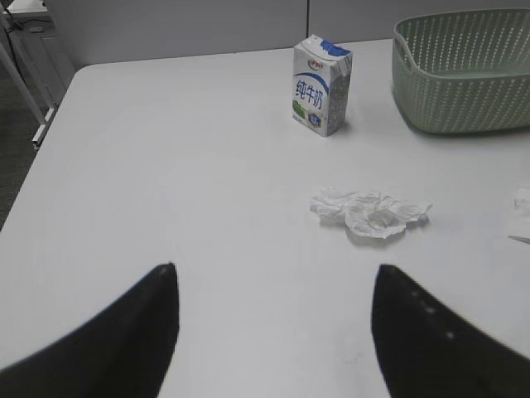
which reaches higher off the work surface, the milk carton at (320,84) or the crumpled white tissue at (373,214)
milk carton
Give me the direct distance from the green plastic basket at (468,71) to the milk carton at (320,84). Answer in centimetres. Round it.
26
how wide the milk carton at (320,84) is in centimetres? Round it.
7
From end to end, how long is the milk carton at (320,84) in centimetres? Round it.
11
